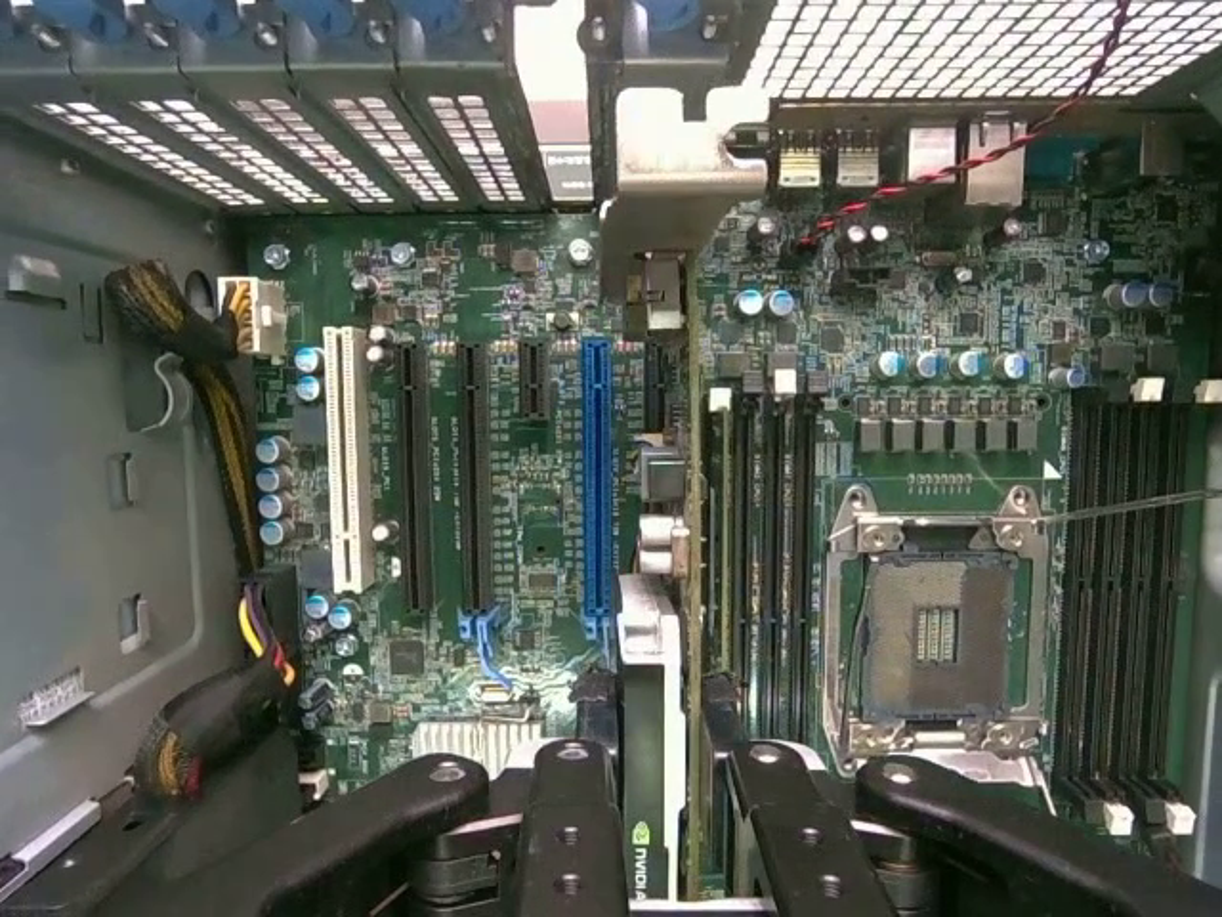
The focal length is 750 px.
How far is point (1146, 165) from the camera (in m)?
0.22
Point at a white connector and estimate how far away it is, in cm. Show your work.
Pixel: (340, 342)
Edges: (344, 326), (354, 590)
Span in the image = √((354 - 344)² + (590 - 326)²) = 264 px
True span ≈ 8.4 cm
Depth = focal length · true span / span in the image = 750 · 8.4 / 264 = 23.9 cm
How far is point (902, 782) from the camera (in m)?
0.10
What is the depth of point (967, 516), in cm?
24.9
